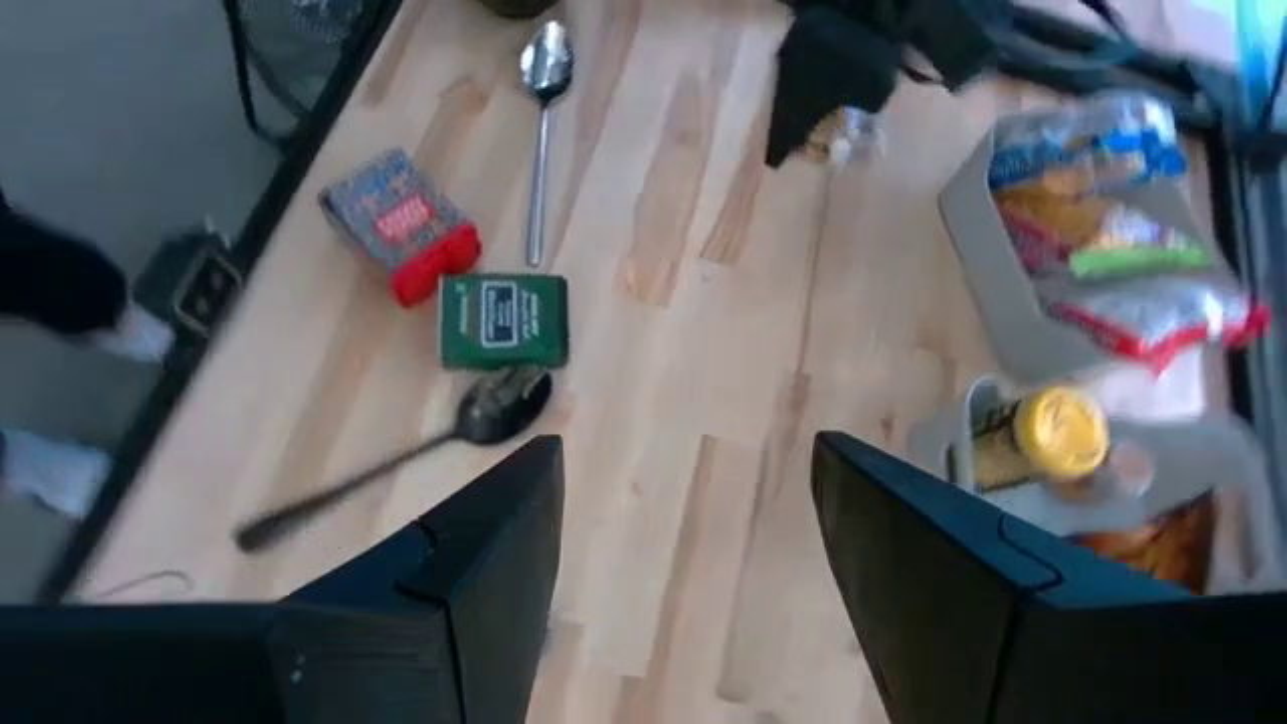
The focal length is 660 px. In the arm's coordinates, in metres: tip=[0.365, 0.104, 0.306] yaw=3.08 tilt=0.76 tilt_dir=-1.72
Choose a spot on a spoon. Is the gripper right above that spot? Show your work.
Spoon: pixel (503, 403)
Where the gripper would land: (613, 585)
Offset right in the image ≈ -0.072 m
Offset up in the image ≈ 0.107 m
Image right, in the arm's axes = (cos(yaw), sin(yaw)) = (cos(3.08), sin(3.08)) = (-0.998, 0.062)
Image up, in the arm's axes = (-sin(yaw), cos(yaw)) = (-0.062, -0.998)
Move = offset right × image right + offset up × image up = -0.072 × (-0.998, 0.062) + 0.107 × (-0.062, -0.998) = (0.065, -0.111) m
New position = tip + move = (0.365, 0.104) + (0.065, -0.111) = (0.430, -0.007) m
Length of the move = √(0.065² + (-0.111)²) = 0.129 m
Lined up (within 0.02 m)? 0.129 ≥ 0.02, so no
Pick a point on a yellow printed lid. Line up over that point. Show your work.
Yellow printed lid: pixel (1060, 425)
Where the gripper would land: (613, 585)
Offset right in the image ≈ 0.239 m
Offset up in the image ≈ 0.079 m
Image right, in the arm's axes = (cos(yaw), sin(yaw)) = (cos(3.08), sin(3.08)) = (-0.998, 0.062)
Image up, in the arm's axes = (-sin(yaw), cos(yaw)) = (-0.062, -0.998)
Move = offset right × image right + offset up × image up = 0.239 × (-0.998, 0.062) + 0.079 × (-0.062, -0.998) = (-0.243, -0.064) m
New position = tip + move = (0.365, 0.104) + (-0.243, -0.064) = (0.122, 0.040) m
Length of the move = √((-0.243)² + (-0.064)²) = 0.251 m
Lined up already (within 0.02 m)? 0.251 ≥ 0.02, so no
